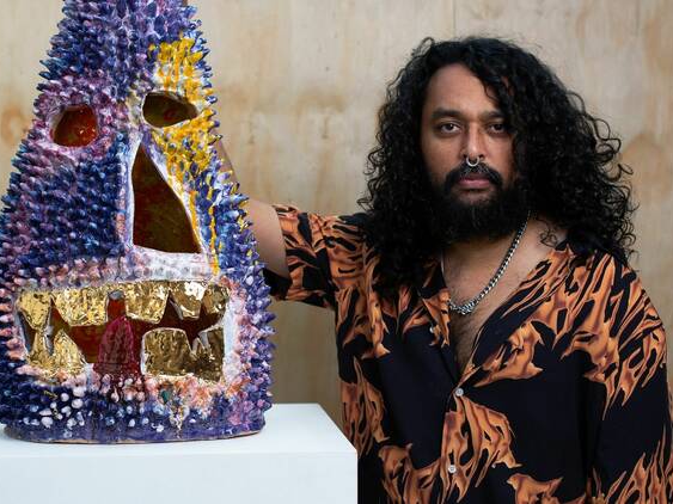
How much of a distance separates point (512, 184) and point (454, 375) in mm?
341

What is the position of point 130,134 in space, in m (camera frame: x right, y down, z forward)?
(-0.26, -0.15, 1.42)

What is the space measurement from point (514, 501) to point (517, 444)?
0.29ft

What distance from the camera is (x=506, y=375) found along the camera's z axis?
70.4 inches

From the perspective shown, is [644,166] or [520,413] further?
[644,166]

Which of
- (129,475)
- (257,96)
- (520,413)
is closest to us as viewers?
(129,475)

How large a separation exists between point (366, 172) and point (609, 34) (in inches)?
25.1

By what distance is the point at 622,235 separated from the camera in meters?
2.00

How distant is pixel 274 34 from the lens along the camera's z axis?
7.62ft

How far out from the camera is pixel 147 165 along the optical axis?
1.48m

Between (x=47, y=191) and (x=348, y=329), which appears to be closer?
(x=47, y=191)

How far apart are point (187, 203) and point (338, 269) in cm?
59

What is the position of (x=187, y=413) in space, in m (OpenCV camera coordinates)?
(-0.19, 0.21, 1.43)

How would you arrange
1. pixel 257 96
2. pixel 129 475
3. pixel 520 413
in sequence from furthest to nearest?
pixel 257 96
pixel 520 413
pixel 129 475

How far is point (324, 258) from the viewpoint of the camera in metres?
2.00

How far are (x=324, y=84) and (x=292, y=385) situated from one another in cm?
64

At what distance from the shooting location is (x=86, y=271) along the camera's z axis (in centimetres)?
140

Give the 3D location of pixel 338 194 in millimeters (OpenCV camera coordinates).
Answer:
(5, -123, 2368)

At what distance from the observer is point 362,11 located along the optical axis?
234 centimetres

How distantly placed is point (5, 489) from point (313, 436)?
410 millimetres

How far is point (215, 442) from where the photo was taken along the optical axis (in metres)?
1.46

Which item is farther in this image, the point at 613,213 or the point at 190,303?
the point at 613,213

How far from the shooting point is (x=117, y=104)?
4.67ft
